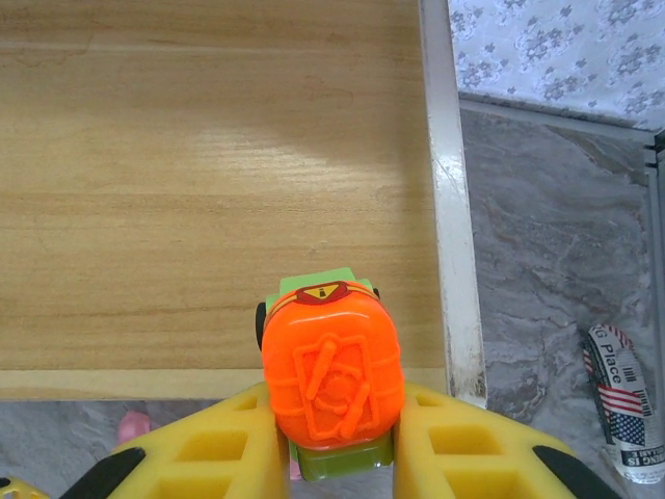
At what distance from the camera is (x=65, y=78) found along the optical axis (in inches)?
6.68

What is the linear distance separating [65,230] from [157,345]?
57 millimetres

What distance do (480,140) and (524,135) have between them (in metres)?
0.07

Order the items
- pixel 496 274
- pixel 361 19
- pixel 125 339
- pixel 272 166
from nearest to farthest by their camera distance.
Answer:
pixel 125 339 < pixel 272 166 < pixel 361 19 < pixel 496 274

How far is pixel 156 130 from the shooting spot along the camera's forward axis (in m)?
0.17

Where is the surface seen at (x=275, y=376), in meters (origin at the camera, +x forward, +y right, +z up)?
(0.072, -0.010, -0.023)

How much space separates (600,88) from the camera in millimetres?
537

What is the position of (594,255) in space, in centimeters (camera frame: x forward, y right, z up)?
(51.6, 33.5, -0.7)

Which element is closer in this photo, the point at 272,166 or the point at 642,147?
the point at 272,166

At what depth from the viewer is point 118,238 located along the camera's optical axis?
15.1cm

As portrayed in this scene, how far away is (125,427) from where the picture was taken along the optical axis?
0.41 metres

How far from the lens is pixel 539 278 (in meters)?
0.50

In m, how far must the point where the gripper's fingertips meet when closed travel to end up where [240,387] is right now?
0.06

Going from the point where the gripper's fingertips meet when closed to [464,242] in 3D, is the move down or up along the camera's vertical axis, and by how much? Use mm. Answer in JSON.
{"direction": "up", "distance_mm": 38}

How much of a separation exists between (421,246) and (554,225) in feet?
1.48

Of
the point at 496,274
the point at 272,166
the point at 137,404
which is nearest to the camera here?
the point at 272,166

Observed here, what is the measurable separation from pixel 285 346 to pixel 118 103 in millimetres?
148

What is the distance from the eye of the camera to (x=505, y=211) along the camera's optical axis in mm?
528

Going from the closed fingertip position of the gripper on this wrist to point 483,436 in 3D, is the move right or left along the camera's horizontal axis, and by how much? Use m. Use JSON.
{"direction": "right", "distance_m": 0.025}

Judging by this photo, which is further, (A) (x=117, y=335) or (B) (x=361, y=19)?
(B) (x=361, y=19)

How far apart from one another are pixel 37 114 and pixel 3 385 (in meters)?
0.10

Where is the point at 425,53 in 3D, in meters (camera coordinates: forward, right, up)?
(0.152, 0.035, 0.074)

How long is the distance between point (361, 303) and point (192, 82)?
5.64 inches

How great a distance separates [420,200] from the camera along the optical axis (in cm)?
16.2

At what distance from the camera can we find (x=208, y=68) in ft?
0.57

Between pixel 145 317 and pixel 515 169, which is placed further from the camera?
pixel 515 169

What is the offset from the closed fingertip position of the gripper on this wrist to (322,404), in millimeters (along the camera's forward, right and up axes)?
(-21, -3, 8)
